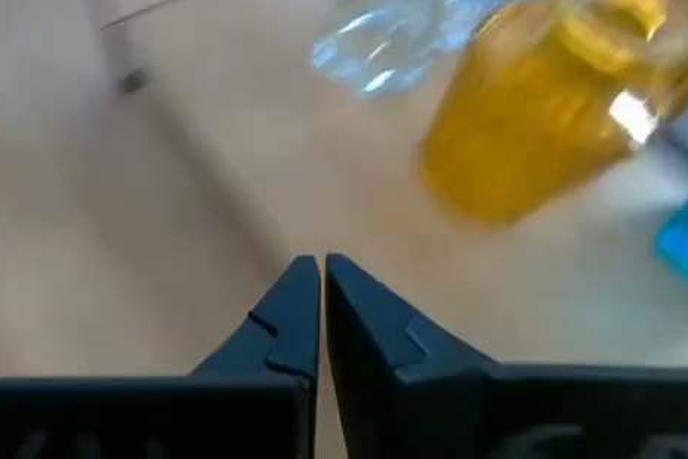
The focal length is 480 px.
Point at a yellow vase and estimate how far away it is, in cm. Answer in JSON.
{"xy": [557, 102], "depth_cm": 15.5}
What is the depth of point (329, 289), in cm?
8.8
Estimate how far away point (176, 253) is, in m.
0.245
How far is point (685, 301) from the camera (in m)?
0.212
